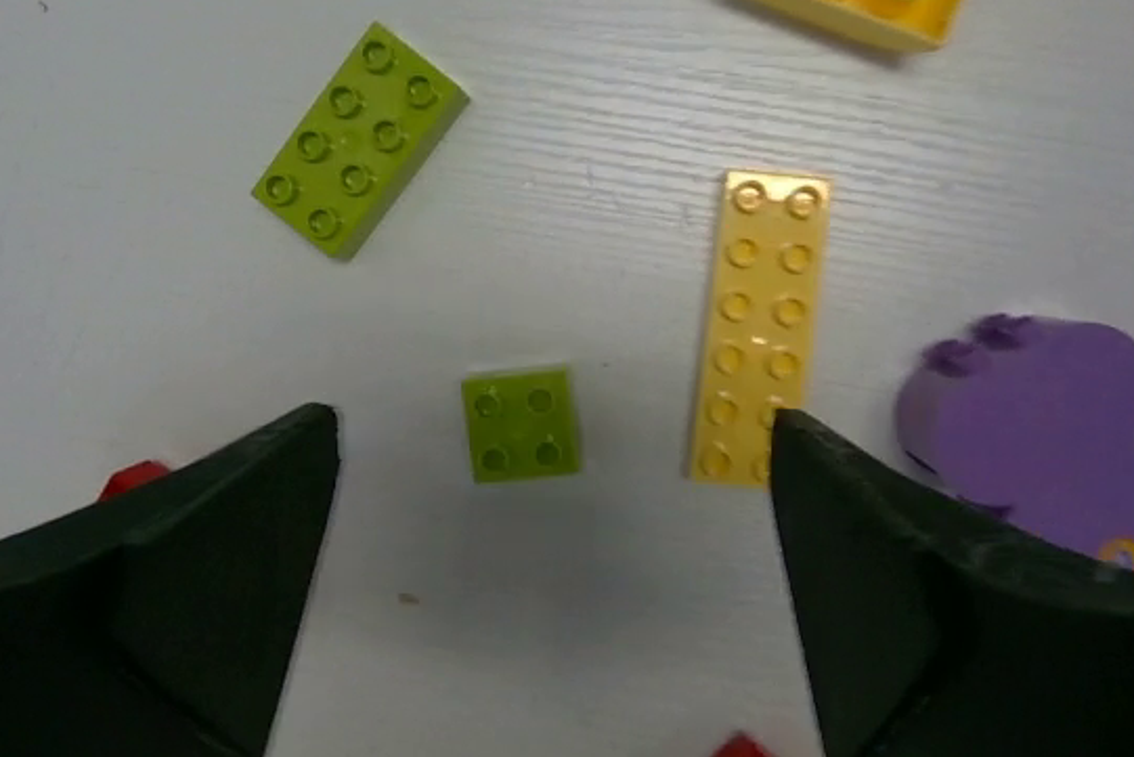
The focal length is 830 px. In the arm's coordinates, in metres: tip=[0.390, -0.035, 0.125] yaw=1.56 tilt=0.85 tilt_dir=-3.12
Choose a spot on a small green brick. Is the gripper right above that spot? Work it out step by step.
Small green brick: at (388, 103)
Spot straight below the gripper: (578, 373)
Gap right in the picture ≈ -0.055 m
Gap up in the picture ≈ 0.080 m
Picture right, in the arm's axes = (cos(yaw), sin(yaw)) = (cos(1.56), sin(1.56)) = (0.011, 1.000)
Picture up, in the arm's axes = (-sin(yaw), cos(yaw)) = (-1.000, 0.011)
Move = gap right · picture right + gap up · picture up = -0.055 · (0.011, 1.000) + 0.080 · (-1.000, 0.011) = (-0.081, -0.054) m
Goal = tip + move = (0.390, -0.035) + (-0.081, -0.054) = (0.309, -0.089) m
Distance to move = √((-0.081)² + (-0.054)²) = 0.097 m
Lined up (within 0.02 m)? 0.097 ≥ 0.02, so no
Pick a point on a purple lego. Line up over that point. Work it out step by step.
Purple lego: at (1026, 414)
Spot straight below the gripper: (578, 373)
Gap right in the picture ≈ 0.123 m
Gap up in the picture ≈ -0.007 m
Picture right, in the arm's axes = (cos(yaw), sin(yaw)) = (cos(1.56), sin(1.56)) = (0.011, 1.000)
Picture up, in the arm's axes = (-sin(yaw), cos(yaw)) = (-1.000, 0.011)
Move = gap right · picture right + gap up · picture up = 0.123 · (0.011, 1.000) + (-0.007) · (-1.000, 0.011) = (0.008, 0.123) m
Goal = tip + move = (0.390, -0.035) + (0.008, 0.123) = (0.398, 0.088) m
Distance to move = √(0.008² + 0.123²) = 0.123 m
Lined up already (within 0.02 m)? 0.123 ≥ 0.02, so no
